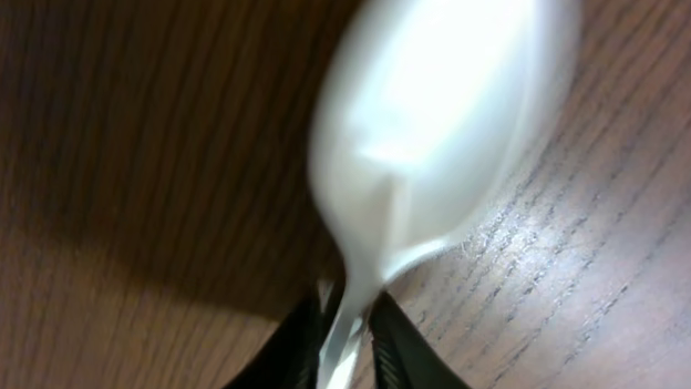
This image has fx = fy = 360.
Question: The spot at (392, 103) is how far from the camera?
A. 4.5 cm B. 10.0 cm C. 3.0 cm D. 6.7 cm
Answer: D

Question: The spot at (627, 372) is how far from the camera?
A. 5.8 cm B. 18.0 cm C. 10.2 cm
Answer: C

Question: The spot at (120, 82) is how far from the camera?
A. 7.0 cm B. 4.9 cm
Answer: A

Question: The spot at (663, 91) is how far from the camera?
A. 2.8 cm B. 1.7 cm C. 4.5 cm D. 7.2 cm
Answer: D

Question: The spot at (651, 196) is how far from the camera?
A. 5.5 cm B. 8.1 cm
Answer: B

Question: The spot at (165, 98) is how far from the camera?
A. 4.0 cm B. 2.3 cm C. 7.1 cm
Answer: C

